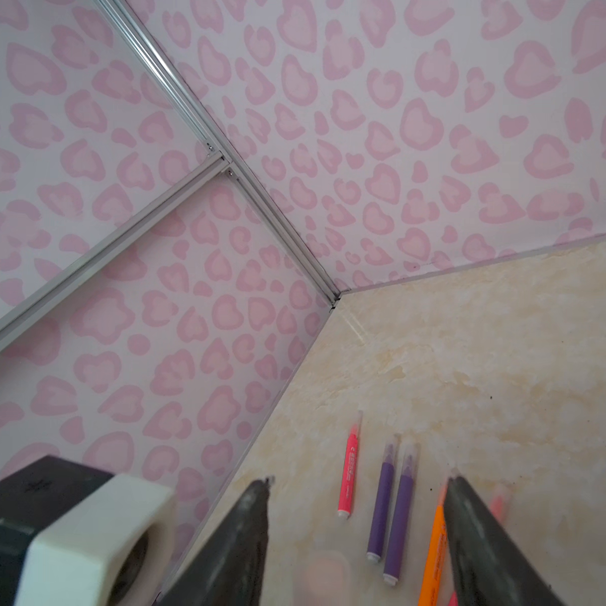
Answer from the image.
How far is the pink pen displaced sideways from the gripper fingers, in mm?
Left 4mm.
What distance along the pointing axis separates the jaws from the pink pen, in mm?
Roughly 246mm.
